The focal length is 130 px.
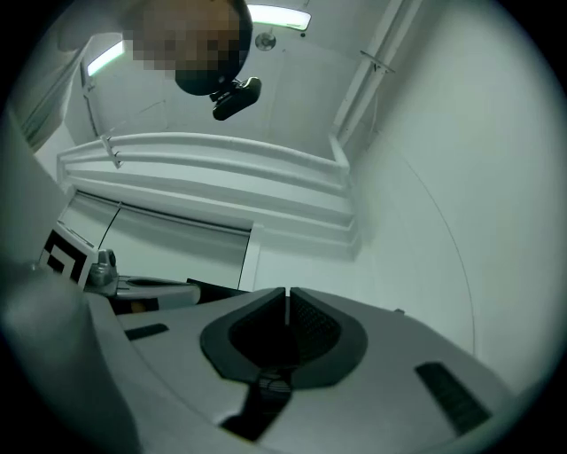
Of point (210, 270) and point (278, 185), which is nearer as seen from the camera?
point (210, 270)

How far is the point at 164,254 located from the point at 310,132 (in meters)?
2.294

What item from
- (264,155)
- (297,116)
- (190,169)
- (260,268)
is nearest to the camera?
(264,155)

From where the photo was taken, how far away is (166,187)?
1.060 m

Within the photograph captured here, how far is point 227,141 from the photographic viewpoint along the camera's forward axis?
74.3 cm

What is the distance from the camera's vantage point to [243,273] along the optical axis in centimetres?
90.4

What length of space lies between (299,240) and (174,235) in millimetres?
1178

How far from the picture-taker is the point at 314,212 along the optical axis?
1.265m

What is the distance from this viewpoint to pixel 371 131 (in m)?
1.200

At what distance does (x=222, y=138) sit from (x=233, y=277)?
1050 mm

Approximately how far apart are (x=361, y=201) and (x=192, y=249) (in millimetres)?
1754

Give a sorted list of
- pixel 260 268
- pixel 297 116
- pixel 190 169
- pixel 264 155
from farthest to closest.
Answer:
pixel 297 116 > pixel 190 169 > pixel 260 268 > pixel 264 155

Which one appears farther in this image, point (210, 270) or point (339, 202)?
point (339, 202)

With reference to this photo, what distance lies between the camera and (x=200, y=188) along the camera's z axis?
42.84 inches

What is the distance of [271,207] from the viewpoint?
1.220 meters

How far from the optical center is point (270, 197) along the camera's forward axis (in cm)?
115.4

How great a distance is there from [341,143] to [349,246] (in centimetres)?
119.0

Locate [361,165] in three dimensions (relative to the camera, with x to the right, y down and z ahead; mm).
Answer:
(912, -718, 1422)

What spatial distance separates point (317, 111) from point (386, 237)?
1738mm

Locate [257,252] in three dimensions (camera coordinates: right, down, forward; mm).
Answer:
(-217, 212, 1001)

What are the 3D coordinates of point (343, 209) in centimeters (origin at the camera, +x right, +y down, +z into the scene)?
(58.1, -15.1, 128.6)

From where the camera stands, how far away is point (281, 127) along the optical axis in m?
1.681

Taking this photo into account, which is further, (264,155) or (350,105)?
(350,105)
